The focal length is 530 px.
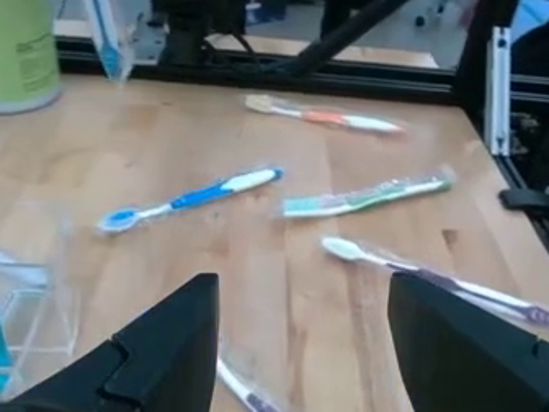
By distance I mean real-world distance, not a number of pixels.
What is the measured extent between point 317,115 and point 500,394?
56.5 centimetres

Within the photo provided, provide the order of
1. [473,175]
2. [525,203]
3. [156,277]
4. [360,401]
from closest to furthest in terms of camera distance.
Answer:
[360,401] < [156,277] < [525,203] < [473,175]

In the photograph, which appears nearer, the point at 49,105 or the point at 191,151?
the point at 191,151

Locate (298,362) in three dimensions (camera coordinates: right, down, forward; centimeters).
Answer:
(1.5, 10.3, 35.3)

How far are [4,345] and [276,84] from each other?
18.35 inches

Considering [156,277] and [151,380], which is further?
[156,277]

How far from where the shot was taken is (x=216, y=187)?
19.02 inches

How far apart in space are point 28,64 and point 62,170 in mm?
138

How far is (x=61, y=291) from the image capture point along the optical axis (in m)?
0.378

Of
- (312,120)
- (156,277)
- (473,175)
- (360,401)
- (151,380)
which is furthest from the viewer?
(312,120)

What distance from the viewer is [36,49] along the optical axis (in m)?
0.541

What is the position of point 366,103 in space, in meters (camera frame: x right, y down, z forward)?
(0.114, -0.127, 0.662)

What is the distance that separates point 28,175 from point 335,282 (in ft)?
0.971

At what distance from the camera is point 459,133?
0.627 metres

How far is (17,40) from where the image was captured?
1.708 feet

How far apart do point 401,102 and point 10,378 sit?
540mm

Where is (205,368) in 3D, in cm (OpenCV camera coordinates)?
(-1.2, 2.7, 8.9)

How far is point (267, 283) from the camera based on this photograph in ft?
1.335

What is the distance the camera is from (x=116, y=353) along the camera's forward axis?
70 mm

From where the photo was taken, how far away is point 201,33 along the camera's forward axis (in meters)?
0.653

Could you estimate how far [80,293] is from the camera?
0.379 m

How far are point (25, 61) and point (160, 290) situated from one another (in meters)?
0.313
